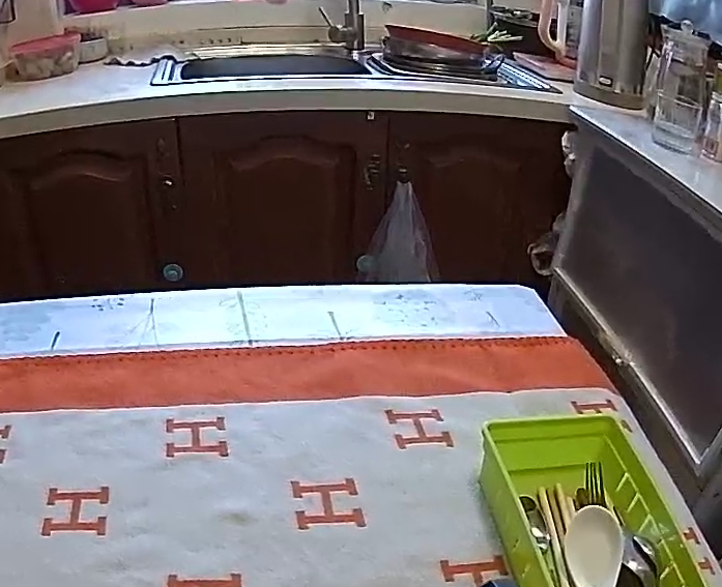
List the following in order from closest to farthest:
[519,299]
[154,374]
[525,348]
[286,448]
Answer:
[286,448] → [154,374] → [525,348] → [519,299]

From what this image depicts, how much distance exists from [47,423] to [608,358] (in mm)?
923

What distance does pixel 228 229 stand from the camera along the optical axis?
1.125 m

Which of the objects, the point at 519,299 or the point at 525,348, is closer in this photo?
the point at 525,348

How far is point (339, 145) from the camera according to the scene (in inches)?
43.07

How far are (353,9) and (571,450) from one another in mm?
1190

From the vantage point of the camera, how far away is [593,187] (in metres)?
1.097

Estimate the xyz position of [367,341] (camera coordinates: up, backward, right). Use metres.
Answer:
(-0.042, -0.577, 0.006)

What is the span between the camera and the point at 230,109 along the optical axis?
1.018 meters

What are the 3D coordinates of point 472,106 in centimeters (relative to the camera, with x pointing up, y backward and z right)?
(33.3, -109.8, 21.1)

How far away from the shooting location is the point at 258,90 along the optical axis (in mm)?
1013

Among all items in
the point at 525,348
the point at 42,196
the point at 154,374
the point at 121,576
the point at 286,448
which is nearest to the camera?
the point at 121,576

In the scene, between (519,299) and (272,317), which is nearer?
(272,317)

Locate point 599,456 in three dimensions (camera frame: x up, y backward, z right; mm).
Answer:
(-115, -462, 190)

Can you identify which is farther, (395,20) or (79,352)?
(395,20)

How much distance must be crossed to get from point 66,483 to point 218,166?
0.756 m

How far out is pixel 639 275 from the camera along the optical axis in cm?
97.6

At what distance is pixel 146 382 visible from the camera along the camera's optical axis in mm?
503

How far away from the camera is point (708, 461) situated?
771 millimetres

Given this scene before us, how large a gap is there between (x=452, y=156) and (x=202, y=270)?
50.7 centimetres

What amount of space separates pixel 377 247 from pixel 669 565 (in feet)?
2.871

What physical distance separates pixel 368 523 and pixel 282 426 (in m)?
0.110

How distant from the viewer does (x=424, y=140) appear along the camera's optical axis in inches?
44.20
